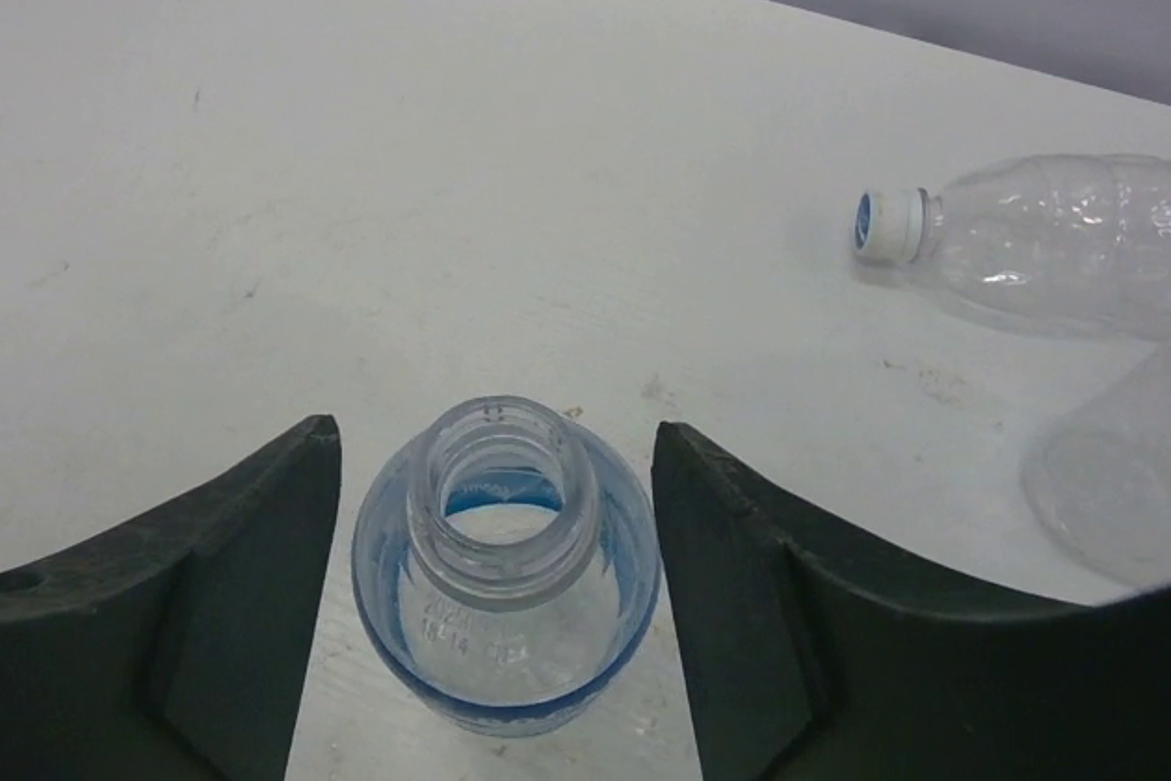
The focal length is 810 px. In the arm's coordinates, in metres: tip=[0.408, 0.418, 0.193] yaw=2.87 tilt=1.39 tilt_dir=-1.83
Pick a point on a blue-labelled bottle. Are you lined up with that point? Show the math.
Blue-labelled bottle: at (506, 577)
Spot straight below the gripper: (524, 615)
Error right in the image: about 0.003 m
Error up in the image: about -0.025 m, after correcting for the viewing angle (in raw pixels, the point is above the landing spot)
Image right, in the arm's axes = (cos(yaw), sin(yaw)) = (cos(2.87), sin(2.87)) = (-0.963, 0.268)
Image up, in the arm's axes = (-sin(yaw), cos(yaw)) = (-0.268, -0.963)
Move = error right * image right + error up * image up = 0.003 * (-0.963, 0.268) + (-0.025) * (-0.268, -0.963) = (0.004, 0.025) m
Goal = tip + move = (0.408, 0.418) + (0.004, 0.025) = (0.412, 0.443) m
Distance to move = sqrt(0.004^2 + 0.025^2) = 0.025 m
Lined up (within 0.02 m)? 0.025 >= 0.02, so no
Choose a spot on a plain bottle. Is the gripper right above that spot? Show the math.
Plain bottle: at (1106, 242)
Spot straight below the gripper: (524, 615)
Error right in the image: about 0.253 m
Error up in the image: about 0.144 m
Image right, in the arm's axes = (cos(yaw), sin(yaw)) = (cos(2.87), sin(2.87)) = (-0.963, 0.268)
Image up, in the arm's axes = (-sin(yaw), cos(yaw)) = (-0.268, -0.963)
Move = error right * image right + error up * image up = 0.253 * (-0.963, 0.268) + 0.144 * (-0.268, -0.963) = (-0.282, -0.071) m
Goal = tip + move = (0.408, 0.418) + (-0.282, -0.071) = (0.126, 0.347) m
Distance to move = sqrt((-0.282)^2 + (-0.071)^2) = 0.291 m
Lined up (within 0.02 m)? 0.291 >= 0.02, so no
